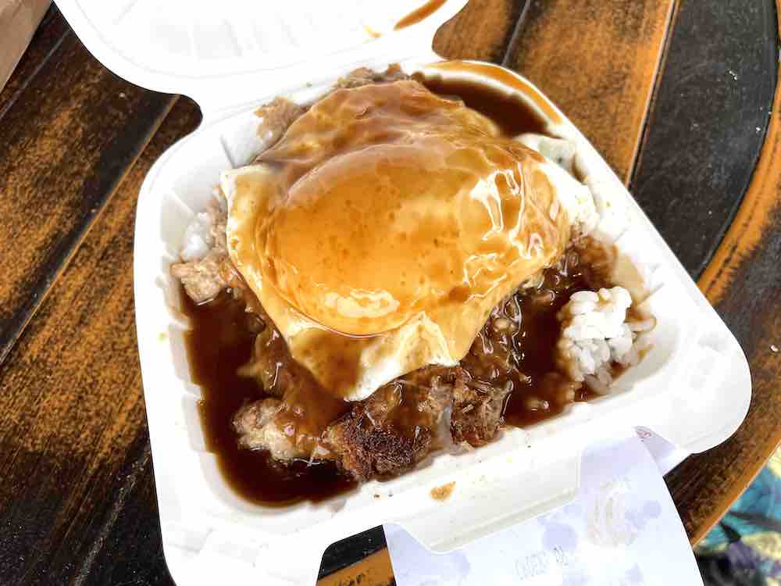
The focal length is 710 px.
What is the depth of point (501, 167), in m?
0.211
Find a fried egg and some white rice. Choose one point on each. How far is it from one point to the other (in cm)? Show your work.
Fried egg: pixel (393, 230), depth ≈ 20.2 cm
White rice: pixel (597, 336), depth ≈ 22.3 cm
Difference across the image ≈ 7.2 cm
Depth difference = 22.3 - 20.2 = 2.1 cm
Total distance = √(difference across the image² + depth difference²) = √(7.2² + 2.1²) = 7.5 cm
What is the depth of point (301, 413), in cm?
21.7
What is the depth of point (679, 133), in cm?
28.2
